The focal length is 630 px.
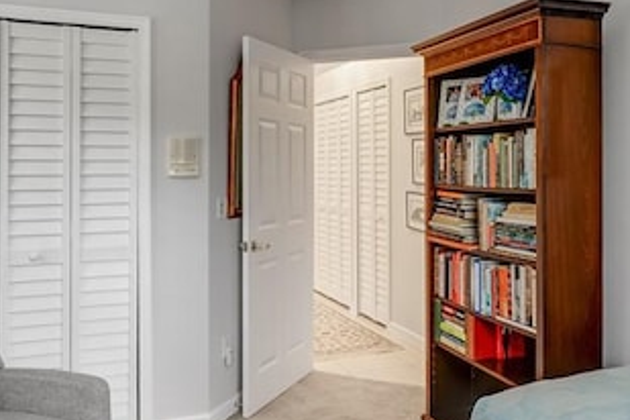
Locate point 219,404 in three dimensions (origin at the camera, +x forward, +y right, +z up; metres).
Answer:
(3.26, -0.48, -0.97)

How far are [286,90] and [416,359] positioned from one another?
2.06 m

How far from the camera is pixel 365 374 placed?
4.06m

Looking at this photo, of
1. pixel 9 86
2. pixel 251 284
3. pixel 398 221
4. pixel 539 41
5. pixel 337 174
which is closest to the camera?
pixel 539 41

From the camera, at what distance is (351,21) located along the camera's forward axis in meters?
3.76

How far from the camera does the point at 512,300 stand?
2.56 metres

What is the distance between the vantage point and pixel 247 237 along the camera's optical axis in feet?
10.7

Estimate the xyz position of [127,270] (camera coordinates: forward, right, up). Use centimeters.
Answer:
(302, -88, -28)

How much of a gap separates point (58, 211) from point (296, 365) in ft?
5.61

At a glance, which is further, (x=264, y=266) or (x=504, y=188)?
(x=264, y=266)

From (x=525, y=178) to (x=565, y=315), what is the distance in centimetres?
53

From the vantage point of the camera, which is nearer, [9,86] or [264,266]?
[9,86]

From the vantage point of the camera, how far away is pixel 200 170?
10.1 ft

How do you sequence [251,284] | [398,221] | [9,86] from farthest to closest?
1. [398,221]
2. [251,284]
3. [9,86]

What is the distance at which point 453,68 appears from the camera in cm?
278

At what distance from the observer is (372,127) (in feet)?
17.2

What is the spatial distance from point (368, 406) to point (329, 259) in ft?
9.01

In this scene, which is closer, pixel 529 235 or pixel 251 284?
pixel 529 235

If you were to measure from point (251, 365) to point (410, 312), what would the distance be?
68.4 inches

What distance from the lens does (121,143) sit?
295cm

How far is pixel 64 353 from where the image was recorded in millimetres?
2934

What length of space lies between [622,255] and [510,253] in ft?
1.33

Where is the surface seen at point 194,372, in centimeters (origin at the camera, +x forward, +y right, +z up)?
(316, -59, -78)
